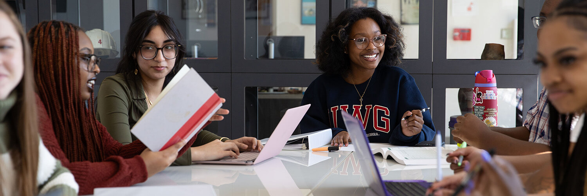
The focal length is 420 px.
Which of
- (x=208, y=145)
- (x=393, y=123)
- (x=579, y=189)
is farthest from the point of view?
(x=393, y=123)

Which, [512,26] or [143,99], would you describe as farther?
[512,26]

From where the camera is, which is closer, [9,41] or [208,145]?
[9,41]

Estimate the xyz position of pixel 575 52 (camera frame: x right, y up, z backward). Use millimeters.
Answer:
(397, 64, -599)

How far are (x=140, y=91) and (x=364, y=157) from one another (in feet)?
3.68

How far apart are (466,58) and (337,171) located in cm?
190

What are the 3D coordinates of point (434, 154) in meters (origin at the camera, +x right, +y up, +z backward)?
(0.48, -0.19, -1.46)

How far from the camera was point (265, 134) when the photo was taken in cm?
305

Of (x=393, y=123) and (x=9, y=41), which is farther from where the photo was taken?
(x=393, y=123)

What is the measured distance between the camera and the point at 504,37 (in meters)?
2.75

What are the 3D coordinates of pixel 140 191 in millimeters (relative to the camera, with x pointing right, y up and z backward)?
(-330, -200, -915)

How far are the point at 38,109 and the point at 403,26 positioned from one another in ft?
7.66

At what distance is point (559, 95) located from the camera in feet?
2.09

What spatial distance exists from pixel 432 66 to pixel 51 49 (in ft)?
7.51

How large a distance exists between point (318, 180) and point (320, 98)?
1077mm

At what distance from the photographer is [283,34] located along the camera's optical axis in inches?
115

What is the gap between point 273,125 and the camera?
3.05 m

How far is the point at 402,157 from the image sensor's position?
1.41 metres

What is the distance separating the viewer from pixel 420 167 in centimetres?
131

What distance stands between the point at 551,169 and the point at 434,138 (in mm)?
1507

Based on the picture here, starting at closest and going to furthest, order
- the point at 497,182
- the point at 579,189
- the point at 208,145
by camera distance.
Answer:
the point at 497,182, the point at 579,189, the point at 208,145

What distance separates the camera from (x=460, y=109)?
281 cm

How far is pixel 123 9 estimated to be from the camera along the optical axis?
294cm
